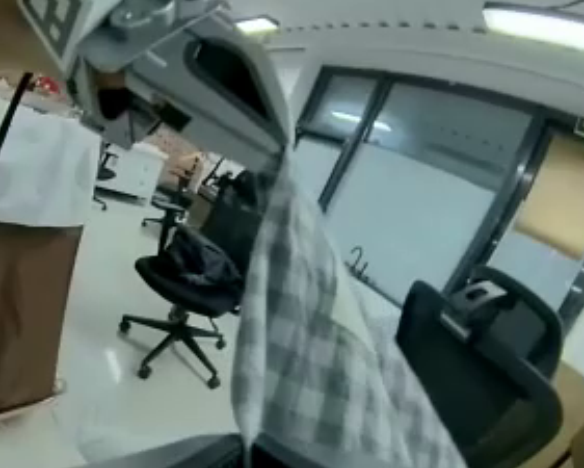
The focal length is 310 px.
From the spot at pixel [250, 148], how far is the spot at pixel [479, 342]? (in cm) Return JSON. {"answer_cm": 59.7}
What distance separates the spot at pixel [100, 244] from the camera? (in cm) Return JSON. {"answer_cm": 240.9}
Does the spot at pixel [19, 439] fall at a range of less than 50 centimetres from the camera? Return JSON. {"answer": false}
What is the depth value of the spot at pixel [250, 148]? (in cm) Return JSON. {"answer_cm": 18.2}
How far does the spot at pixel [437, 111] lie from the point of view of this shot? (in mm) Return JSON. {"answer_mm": 2918}
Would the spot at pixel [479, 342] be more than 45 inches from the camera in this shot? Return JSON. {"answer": false}
